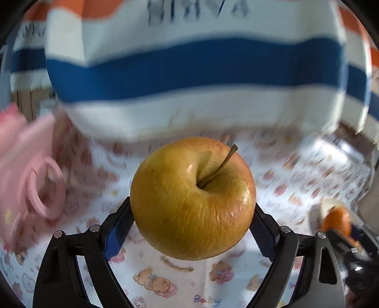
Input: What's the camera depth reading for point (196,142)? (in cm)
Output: 9.8 cm.
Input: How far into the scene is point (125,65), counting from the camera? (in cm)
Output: 13.7 cm.
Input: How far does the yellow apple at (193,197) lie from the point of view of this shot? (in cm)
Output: 7.4 cm.
